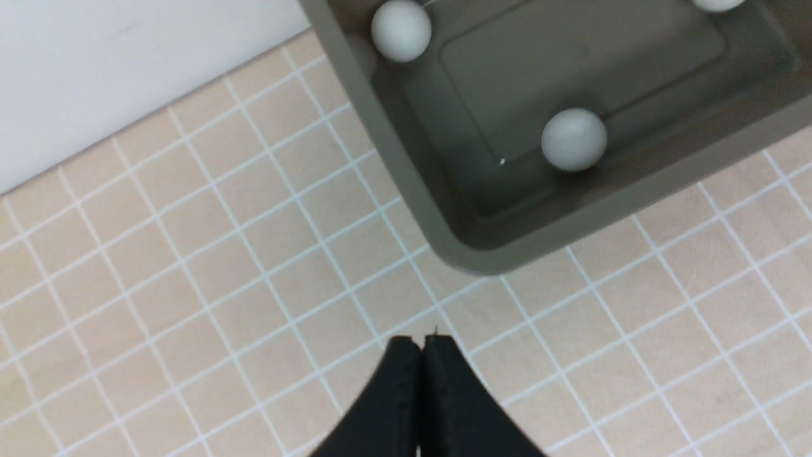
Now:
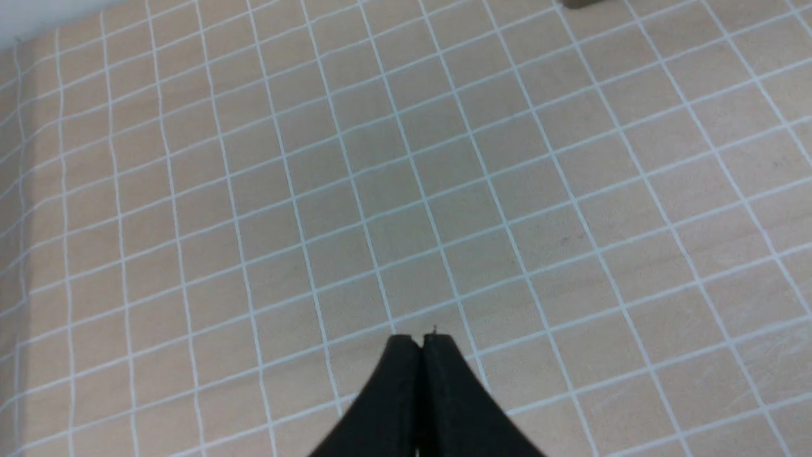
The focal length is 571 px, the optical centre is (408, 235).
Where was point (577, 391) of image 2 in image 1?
out of view
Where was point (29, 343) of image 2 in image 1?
out of view
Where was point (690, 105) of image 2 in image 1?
[630, 341]
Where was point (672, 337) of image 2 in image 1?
out of view
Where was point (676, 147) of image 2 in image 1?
[622, 393]
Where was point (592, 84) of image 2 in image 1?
[528, 323]
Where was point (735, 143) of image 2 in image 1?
[678, 383]
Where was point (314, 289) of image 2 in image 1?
out of view
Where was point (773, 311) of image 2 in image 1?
out of view
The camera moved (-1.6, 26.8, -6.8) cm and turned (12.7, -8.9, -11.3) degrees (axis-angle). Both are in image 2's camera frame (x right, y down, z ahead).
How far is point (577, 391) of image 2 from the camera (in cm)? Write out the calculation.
Match in image 1: out of view, so can't triangulate
Depth by eye ≈ 34.5 cm
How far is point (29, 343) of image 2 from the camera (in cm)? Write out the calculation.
Match in image 1: out of view, so can't triangulate
Depth by eye ≈ 43.8 cm
